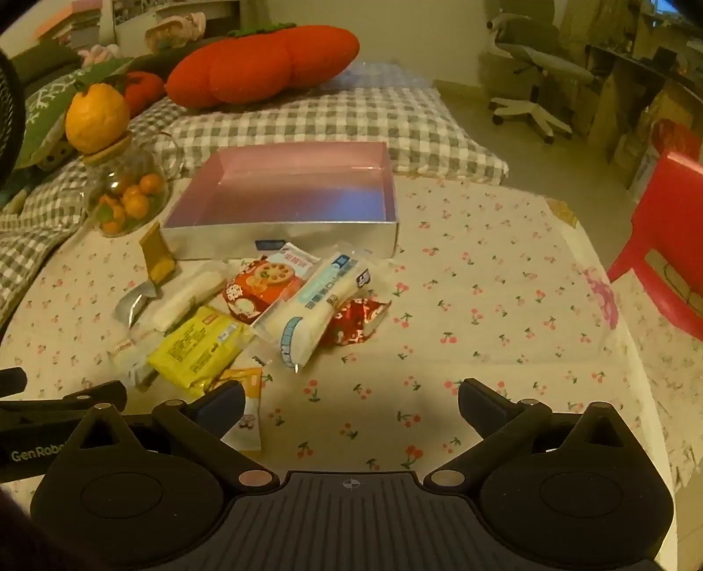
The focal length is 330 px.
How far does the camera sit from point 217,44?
0.409 metres

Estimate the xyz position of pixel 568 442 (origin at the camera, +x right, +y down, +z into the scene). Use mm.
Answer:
(51, 33, 60)

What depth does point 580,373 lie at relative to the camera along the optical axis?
250mm

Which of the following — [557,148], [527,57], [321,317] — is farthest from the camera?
[557,148]

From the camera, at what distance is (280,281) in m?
0.265

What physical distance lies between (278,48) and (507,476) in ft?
1.870

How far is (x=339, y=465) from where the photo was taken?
209 millimetres

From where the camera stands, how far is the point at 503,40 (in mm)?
1247

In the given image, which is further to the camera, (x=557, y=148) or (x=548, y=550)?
(x=557, y=148)

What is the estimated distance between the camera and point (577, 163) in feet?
4.444

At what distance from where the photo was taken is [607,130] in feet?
4.747

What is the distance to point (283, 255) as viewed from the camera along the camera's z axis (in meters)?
0.288

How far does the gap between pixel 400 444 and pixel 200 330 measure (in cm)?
18.2

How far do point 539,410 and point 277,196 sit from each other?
1.342 feet

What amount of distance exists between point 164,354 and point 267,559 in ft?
0.794

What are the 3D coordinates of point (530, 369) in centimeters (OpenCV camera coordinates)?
(15.7, 5.8, 25.6)

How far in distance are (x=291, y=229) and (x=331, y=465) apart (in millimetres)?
215

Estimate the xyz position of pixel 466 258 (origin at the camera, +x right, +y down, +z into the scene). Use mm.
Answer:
(125, -49, 343)

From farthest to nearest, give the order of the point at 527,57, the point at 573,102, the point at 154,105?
1. the point at 573,102
2. the point at 527,57
3. the point at 154,105

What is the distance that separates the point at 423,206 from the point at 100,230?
470mm

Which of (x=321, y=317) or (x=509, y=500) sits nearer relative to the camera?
(x=509, y=500)

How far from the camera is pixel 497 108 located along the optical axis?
5.389 feet

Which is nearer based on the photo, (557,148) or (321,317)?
(321,317)
